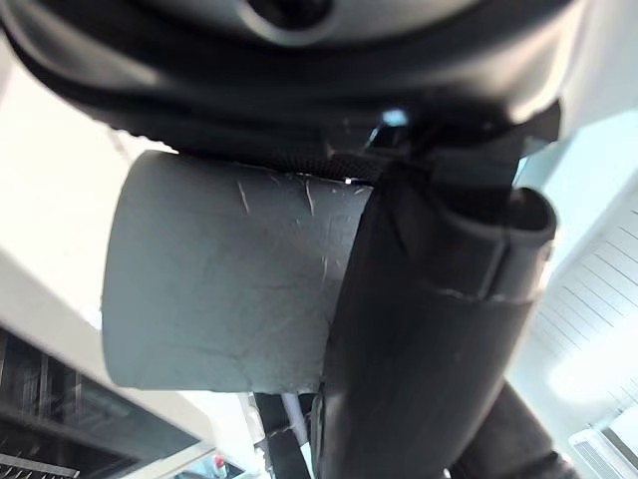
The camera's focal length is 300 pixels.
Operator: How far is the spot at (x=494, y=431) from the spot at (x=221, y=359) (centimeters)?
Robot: 8.3
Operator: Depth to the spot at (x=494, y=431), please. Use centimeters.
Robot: 9.2
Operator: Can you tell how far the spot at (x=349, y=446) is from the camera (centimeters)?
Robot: 7.1
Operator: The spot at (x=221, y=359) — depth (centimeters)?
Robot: 7.4
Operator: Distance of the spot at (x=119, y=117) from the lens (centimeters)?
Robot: 5.8
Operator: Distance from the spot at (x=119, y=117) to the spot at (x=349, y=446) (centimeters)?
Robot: 8.5
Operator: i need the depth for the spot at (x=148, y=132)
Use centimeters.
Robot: 6.4
